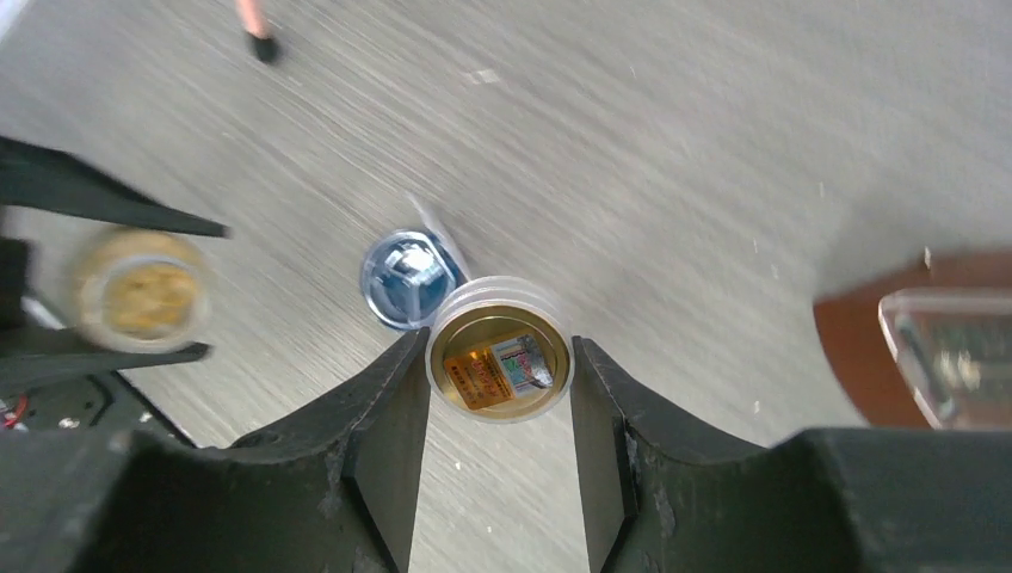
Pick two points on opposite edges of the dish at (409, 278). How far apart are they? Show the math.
True span ≈ 7.0 cm
Edge pixels: (368, 305), (449, 254)
Span in the image = sqrt((449 - 368)^2 + (305 - 254)^2) = 96 px
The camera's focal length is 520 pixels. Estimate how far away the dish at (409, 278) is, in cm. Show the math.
Distance = focal length * true span / span in the image = 520 * 7.0 / 96 = 37.9 cm
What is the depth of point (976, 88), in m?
0.330
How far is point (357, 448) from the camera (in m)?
0.080
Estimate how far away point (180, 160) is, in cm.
43.7
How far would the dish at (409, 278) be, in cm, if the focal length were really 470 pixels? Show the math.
Distance = focal length * true span / span in the image = 470 * 7.0 / 96 = 34.3 cm
